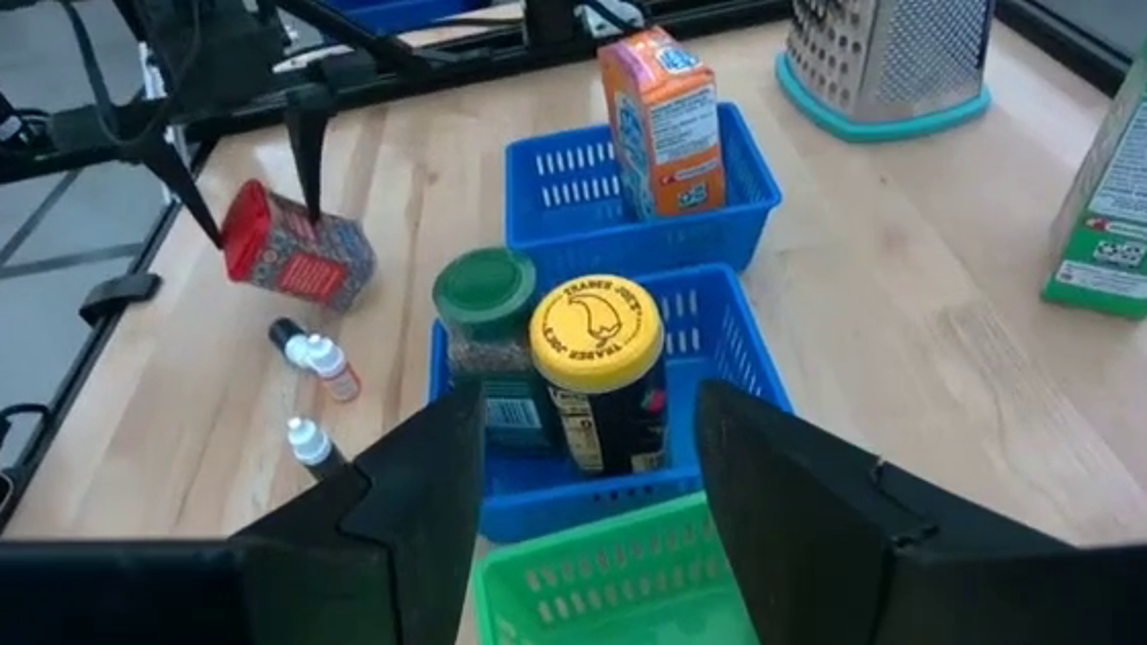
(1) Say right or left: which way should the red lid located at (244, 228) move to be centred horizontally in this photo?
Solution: right
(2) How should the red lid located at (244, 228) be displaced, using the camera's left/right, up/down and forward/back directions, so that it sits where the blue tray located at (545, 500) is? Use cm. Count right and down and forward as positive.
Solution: [18.0, 12.1, -14.6]
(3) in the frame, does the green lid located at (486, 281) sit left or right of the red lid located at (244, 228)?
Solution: right
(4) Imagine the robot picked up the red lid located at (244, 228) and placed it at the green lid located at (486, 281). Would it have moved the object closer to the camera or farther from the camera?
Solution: closer
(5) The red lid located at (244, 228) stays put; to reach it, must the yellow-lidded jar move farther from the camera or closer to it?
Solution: farther
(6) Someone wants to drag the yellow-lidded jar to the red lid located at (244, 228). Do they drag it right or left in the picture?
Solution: left
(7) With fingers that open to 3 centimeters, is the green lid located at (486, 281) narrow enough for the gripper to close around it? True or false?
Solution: False.
